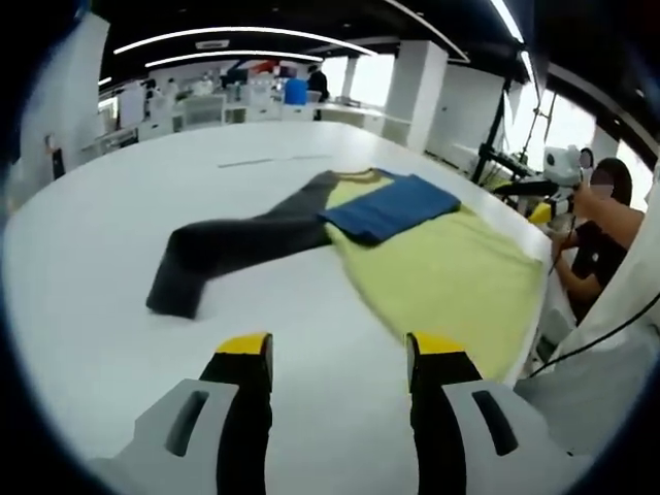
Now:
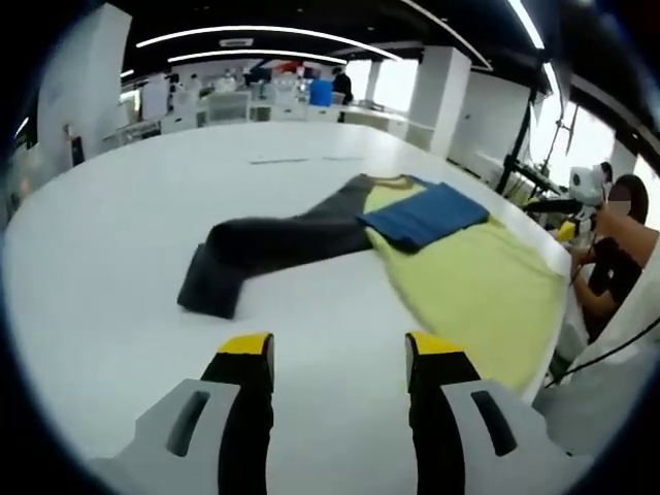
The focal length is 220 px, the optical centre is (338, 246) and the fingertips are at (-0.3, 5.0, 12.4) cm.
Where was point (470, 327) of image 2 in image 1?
[438, 319]
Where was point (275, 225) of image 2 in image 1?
[236, 226]
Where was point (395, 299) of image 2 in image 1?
[353, 295]
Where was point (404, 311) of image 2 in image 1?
[363, 307]
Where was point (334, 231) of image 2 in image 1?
[294, 228]
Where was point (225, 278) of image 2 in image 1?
[187, 281]
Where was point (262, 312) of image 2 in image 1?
[224, 312]
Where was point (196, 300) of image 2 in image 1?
[163, 303]
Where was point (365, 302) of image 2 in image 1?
[321, 298]
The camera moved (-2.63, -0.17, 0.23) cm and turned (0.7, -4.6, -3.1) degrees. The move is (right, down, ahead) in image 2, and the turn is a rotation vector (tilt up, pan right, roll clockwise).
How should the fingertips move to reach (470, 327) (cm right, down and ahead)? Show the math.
Match in image 1: (438, 319)
Lens distortion: too large to triangulate
Estimated depth ≈ 17.7 cm
Right of the camera ≈ 13.0 cm
Down from the camera ≈ 7.9 cm
From the fingertips = (right, down, depth) − fingertips = (13.0, 7.9, 17.7) − (-0.3, 5.0, 12.4) = (13.3, 2.9, 5.3) cm
Between the fingers? no
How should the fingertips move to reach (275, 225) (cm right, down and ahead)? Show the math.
Match in image 1: (236, 226)
Lens distortion: too large to triangulate
Estimated depth ≈ 19.9 cm
Right of the camera ≈ -5.9 cm
Down from the camera ≈ -2.0 cm
From the fingertips = (right, down, depth) − fingertips = (-5.9, -2.0, 19.9) − (-0.3, 5.0, 12.4) = (-5.6, -7.0, 7.5) cm
Between the fingers? no
